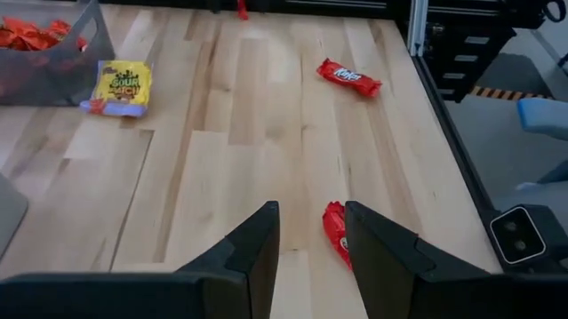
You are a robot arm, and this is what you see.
### How far is point <384, 122> from the red packet seen at <337, 233>? Use centimeters. Digits only.
18.1

### How much distance separates the camera from point <260, 299>? Use centimeters. Digits only.
6.9

### Which would the camera see as farther away: the yellow packet seen at <120, 88> or the red packet seen at <337, 233>?
yellow packet

### Range to point <293, 242>? Use centimeters. Digits only.
27.3

### Can you tell how far point <100, 244> is from the camera? Use centimeters. Digits only.
26.1

### depth of point <384, 122>
Use centimeters. Digits only.
37.3

### i need the depth for point <483, 154>
Use centimeters. Digits only.
147.8

